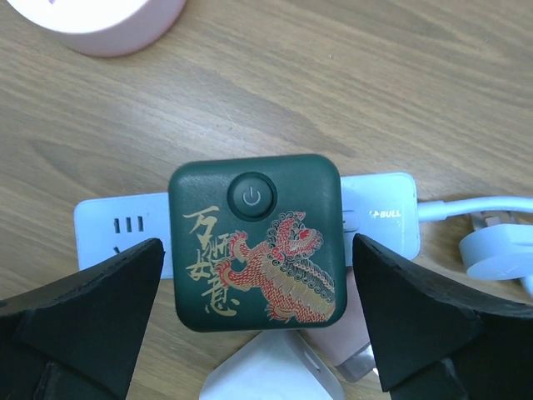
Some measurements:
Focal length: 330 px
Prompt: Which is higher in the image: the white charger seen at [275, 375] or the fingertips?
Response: The fingertips

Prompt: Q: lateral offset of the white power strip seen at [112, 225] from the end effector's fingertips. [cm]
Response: Left 7 cm

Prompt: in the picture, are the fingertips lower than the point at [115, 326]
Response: Nope

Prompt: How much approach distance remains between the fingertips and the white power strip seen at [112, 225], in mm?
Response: 18 mm

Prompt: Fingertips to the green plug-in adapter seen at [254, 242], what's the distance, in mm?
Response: 45 mm

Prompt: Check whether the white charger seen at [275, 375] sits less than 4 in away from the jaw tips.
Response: Yep

